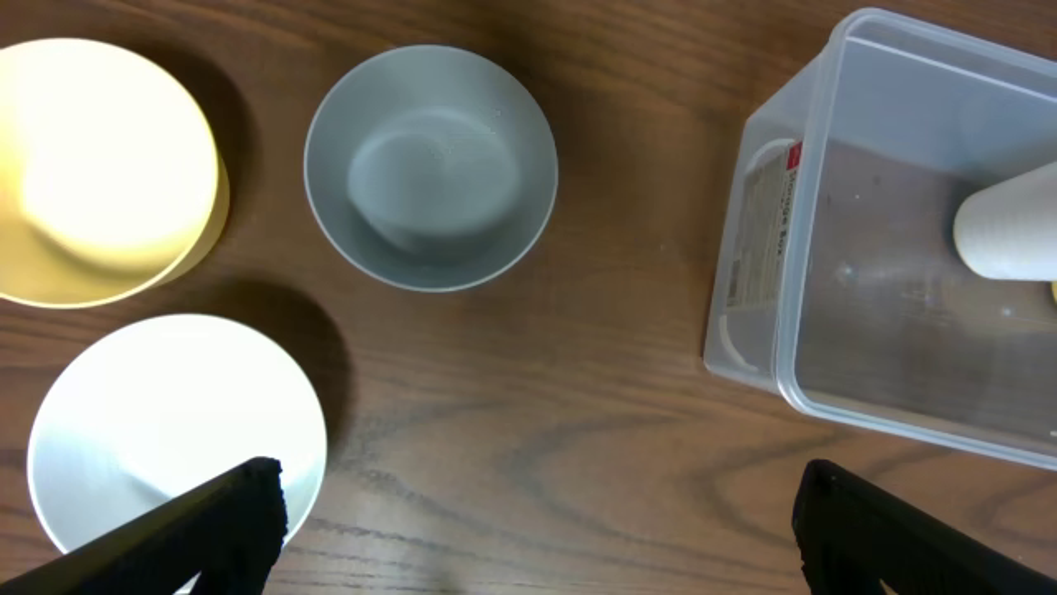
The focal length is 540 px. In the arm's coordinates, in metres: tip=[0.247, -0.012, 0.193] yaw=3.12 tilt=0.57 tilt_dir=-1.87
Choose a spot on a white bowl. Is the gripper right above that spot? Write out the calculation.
White bowl: at (182, 399)
Spot straight below the gripper: (467, 390)
Gap right in the picture ≈ -0.145 m
Gap up in the picture ≈ -0.003 m
Picture right, in the arm's axes = (cos(yaw), sin(yaw)) = (cos(3.12), sin(3.12)) = (-1.000, 0.022)
Picture up, in the arm's axes = (-sin(yaw), cos(yaw)) = (-0.022, -1.000)
Move = gap right × picture right + gap up × picture up = -0.145 × (-1.000, 0.022) + (-0.003) × (-0.022, -1.000) = (0.145, 0.000) m
New position = tip + move = (0.247, -0.012) + (0.145, 0.000) = (0.392, -0.012) m
Length of the move = √(0.145² + 0.000²) = 0.145 m
Lined up (within 0.02 m)? 0.145 ≥ 0.02, so no
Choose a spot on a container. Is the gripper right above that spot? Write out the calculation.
Container: at (900, 346)
Spot straight below the gripper: (467, 390)
Gap right in the picture ≈ 0.274 m
Gap up in the picture ≈ 0.026 m
Picture right, in the arm's axes = (cos(yaw), sin(yaw)) = (cos(3.12), sin(3.12)) = (-1.000, 0.022)
Picture up, in the arm's axes = (-sin(yaw), cos(yaw)) = (-0.022, -1.000)
Move = gap right × picture right + gap up × picture up = 0.274 × (-1.000, 0.022) + 0.026 × (-0.022, -1.000) = (-0.275, -0.020) m
New position = tip + move = (0.247, -0.012) + (-0.275, -0.020) = (-0.028, -0.032) m
Length of the move = √((-0.275)² + (-0.020)²) = 0.276 m
Lined up (within 0.02 m)? 0.276 ≥ 0.02, so no
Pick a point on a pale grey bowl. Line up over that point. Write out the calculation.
Pale grey bowl: at (431, 154)
Spot straight below the gripper: (467, 390)
Gap right in the picture ≈ -0.022 m
Gap up in the picture ≈ 0.131 m
Picture right, in the arm's axes = (cos(yaw), sin(yaw)) = (cos(3.12), sin(3.12)) = (-1.000, 0.022)
Picture up, in the arm's axes = (-sin(yaw), cos(yaw)) = (-0.022, -1.000)
Move = gap right × picture right + gap up × picture up = -0.022 × (-1.000, 0.022) + 0.131 × (-0.022, -1.000) = (0.019, -0.131) m
New position = tip + move = (0.247, -0.012) + (0.019, -0.131) = (0.266, -0.143) m
Length of the move = √(0.019² + (-0.131)²) = 0.132 m
Lined up before moving (within 0.02 m)? 0.132 ≥ 0.02, so no
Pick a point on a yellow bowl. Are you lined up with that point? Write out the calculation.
Yellow bowl: at (111, 167)
Spot straight below the gripper: (467, 390)
Gap right in the picture ≈ -0.186 m
Gap up in the picture ≈ 0.115 m
Picture right, in the arm's axes = (cos(yaw), sin(yaw)) = (cos(3.12), sin(3.12)) = (-1.000, 0.022)
Picture up, in the arm's axes = (-sin(yaw), cos(yaw)) = (-0.022, -1.000)
Move = gap right × picture right + gap up × picture up = -0.186 × (-1.000, 0.022) + 0.115 × (-0.022, -1.000) = (0.183, -0.119) m
New position = tip + move = (0.247, -0.012) + (0.183, -0.119) = (0.430, -0.131) m
Length of the move = √(0.183² + (-0.119)²) = 0.218 m
Lined up (within 0.02 m)? 0.218 ≥ 0.02, so no
